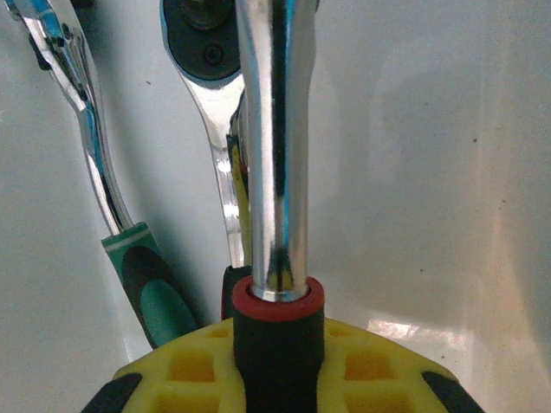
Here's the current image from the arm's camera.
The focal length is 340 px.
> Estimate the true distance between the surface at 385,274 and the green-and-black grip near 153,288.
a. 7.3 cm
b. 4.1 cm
a
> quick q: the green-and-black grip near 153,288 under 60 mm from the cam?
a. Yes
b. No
b
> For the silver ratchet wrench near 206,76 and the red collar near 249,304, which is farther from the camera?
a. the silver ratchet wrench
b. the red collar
a
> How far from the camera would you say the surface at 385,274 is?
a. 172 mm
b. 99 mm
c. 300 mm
b
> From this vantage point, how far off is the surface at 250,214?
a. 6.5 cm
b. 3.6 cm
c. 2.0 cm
a
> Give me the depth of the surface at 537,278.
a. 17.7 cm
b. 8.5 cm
b
